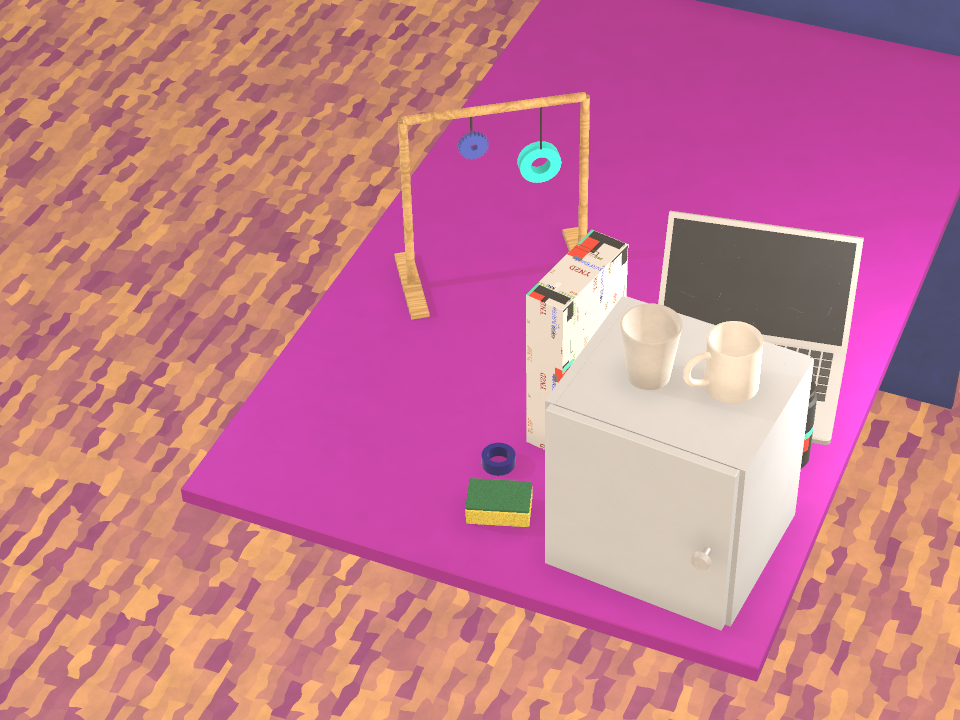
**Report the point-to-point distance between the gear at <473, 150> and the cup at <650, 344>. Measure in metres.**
Between the gear at <473, 150> and the cup at <650, 344>, the distance is 0.7 m.

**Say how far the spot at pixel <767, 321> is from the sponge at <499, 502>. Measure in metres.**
The vector from the spot at pixel <767, 321> to the sponge at <499, 502> has a length of 0.6 m.

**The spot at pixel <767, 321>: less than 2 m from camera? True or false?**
False.

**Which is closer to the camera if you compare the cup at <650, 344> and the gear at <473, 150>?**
Of the gear at <473, 150> and the cup at <650, 344>, the one nearer the lens is the cup.

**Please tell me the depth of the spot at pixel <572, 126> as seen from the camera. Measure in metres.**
Looking through the camera, the spot at pixel <572, 126> is about 3.7 m away.

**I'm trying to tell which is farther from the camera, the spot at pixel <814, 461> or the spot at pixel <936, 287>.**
From the camera's viewpoint, the farther of the spot at pixel <814, 461> and the spot at pixel <936, 287> is the spot at pixel <936, 287>.

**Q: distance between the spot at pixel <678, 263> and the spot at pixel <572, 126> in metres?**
The segment joining the spot at pixel <678, 263> and the spot at pixel <572, 126> has a length of 0.5 m.

